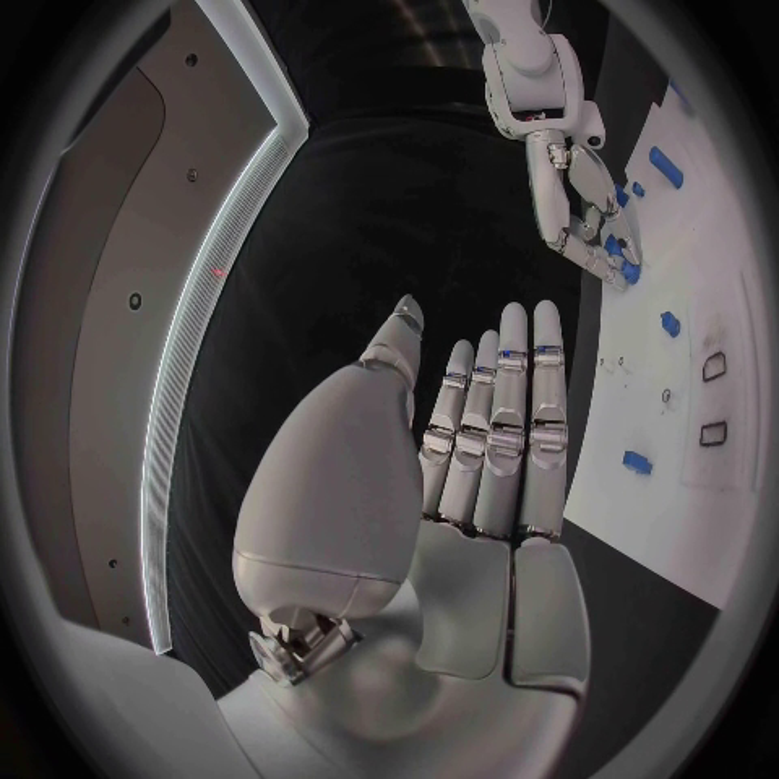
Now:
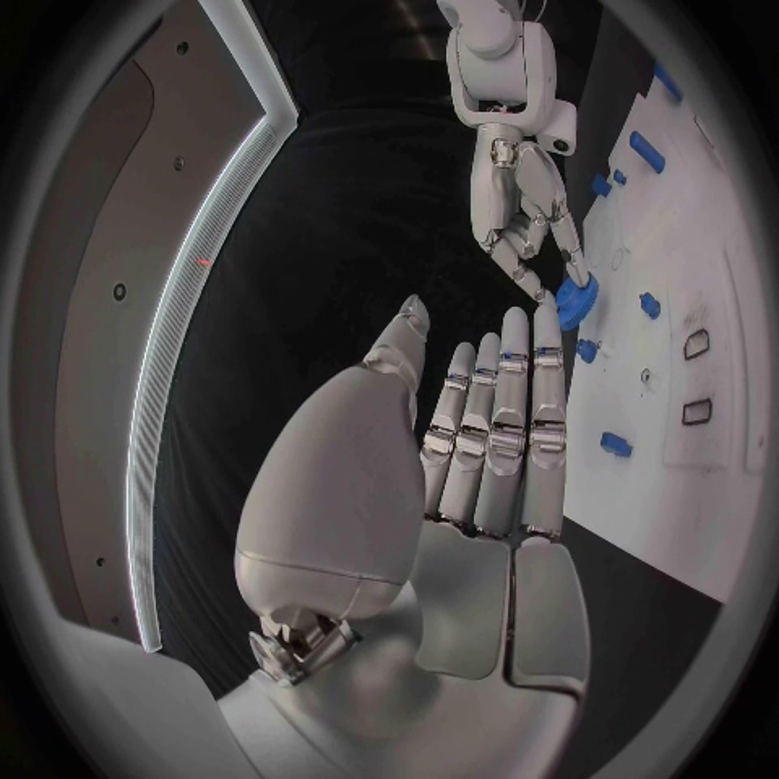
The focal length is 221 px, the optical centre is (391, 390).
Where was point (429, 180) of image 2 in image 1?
[441, 186]
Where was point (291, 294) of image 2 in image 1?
[306, 303]
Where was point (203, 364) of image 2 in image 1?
[219, 373]
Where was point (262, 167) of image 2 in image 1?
[273, 177]
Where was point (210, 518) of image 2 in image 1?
[225, 525]
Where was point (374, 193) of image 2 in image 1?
[386, 201]
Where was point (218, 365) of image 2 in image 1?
[234, 374]
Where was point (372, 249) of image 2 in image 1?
[386, 256]
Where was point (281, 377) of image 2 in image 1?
[297, 386]
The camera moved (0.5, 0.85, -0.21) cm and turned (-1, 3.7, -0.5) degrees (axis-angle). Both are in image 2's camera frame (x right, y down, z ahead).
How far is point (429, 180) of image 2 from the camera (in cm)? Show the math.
In image 1: (441, 186)
Lens distortion: too large to triangulate
Depth ~ 69.2 cm
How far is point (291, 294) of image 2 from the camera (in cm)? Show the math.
In image 1: (306, 303)
Lens distortion: too large to triangulate
Depth ~ 66.9 cm
